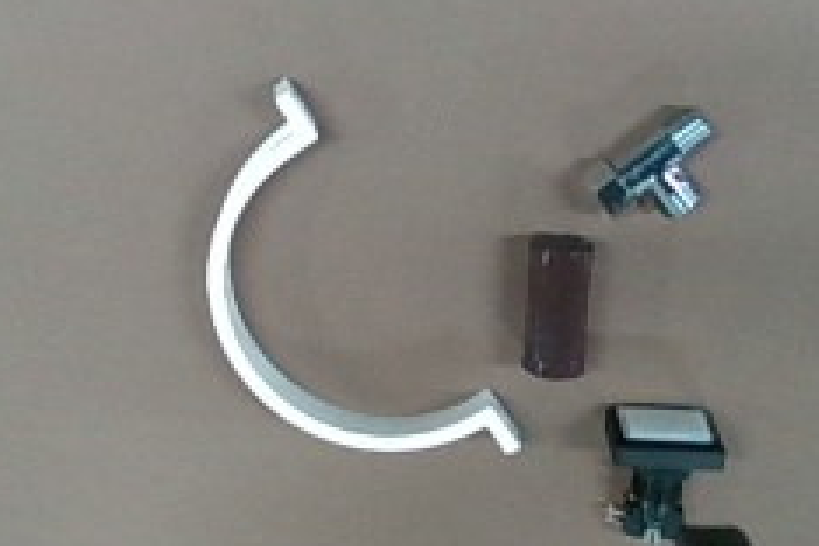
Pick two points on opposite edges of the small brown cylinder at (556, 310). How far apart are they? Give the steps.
Actual span ≈ 6.4 cm
Opposite edges: (552, 377), (562, 237)
Span in pixels = √((562 − 552)² + (377 − 237)²) = 140 px
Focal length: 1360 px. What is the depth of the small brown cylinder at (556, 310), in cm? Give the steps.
Depth = focal length × actual span ÷ span in pixels = 1360 × 6.4 ÷ 140 = 62.2 cm
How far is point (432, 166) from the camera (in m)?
0.621
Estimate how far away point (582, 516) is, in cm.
65.0
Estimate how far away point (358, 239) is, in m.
0.628
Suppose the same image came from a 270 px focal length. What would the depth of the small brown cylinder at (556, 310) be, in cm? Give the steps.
Depth = focal length × actual span ÷ span in pixels = 270 × 6.4 ÷ 140 = 12.3 cm
